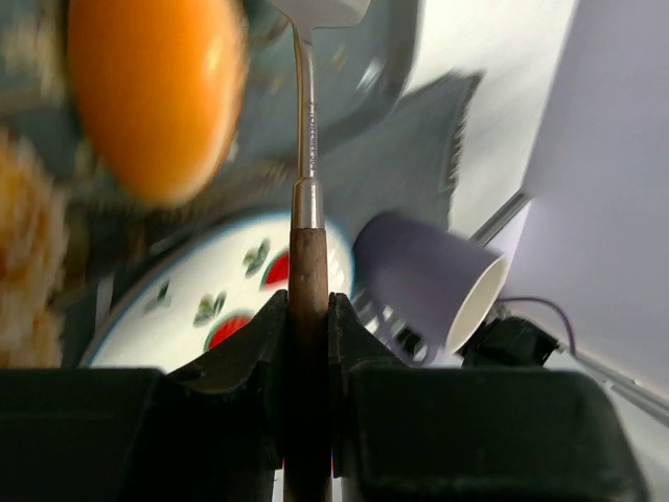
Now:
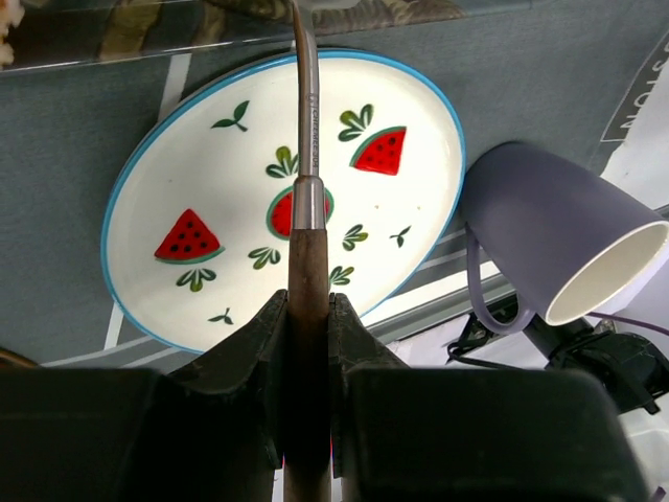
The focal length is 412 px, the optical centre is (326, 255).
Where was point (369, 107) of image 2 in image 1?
[265, 243]
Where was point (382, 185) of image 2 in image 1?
hidden
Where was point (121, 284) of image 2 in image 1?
hidden
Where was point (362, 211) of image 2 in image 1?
hidden
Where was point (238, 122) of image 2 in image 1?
[165, 299]
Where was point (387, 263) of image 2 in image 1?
hidden
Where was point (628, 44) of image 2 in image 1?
[434, 129]
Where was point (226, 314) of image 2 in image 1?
hidden
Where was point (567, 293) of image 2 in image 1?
[455, 321]
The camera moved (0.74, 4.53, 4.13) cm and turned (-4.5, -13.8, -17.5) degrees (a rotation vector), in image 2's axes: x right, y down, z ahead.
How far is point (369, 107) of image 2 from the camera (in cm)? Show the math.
Same point in image 1: (265, 243)
Lens distortion: small
With the camera's turn undone = (265, 243) rotated by (4.5, 13.8, 17.5) degrees = (375, 208)
Shift in y = 208 - 107 = 101 px
Pixels from centre = 208 - 255 = -47 px
Depth = (focal length × move down - pixels from centre × move ahead) / shift = (412 × 4.53 - (-47) × 4.13) / 101 = (1866.36 - (-194.11)) / 101 = 2060.47 / 101 = 20.4 cm
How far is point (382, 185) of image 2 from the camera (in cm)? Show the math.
Same point in image 1: hidden, so can't triangulate
Estimated depth ≈ 24.3 cm
